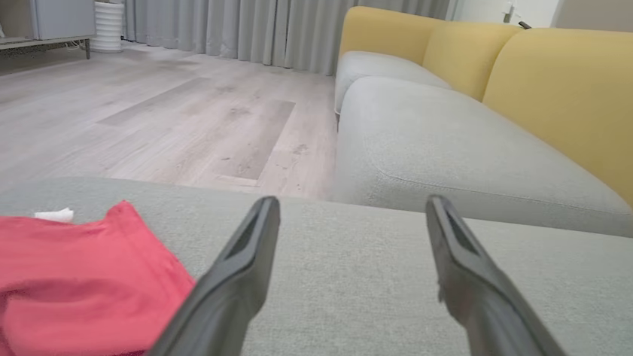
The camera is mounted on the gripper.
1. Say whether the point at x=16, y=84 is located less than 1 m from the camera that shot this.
no
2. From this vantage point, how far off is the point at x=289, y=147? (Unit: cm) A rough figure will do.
161 cm
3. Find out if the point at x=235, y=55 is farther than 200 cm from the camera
yes
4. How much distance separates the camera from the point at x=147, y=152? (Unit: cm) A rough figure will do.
137 cm
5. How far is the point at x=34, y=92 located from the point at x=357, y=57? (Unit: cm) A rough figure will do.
166 cm
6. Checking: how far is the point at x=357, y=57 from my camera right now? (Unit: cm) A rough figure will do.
222 cm
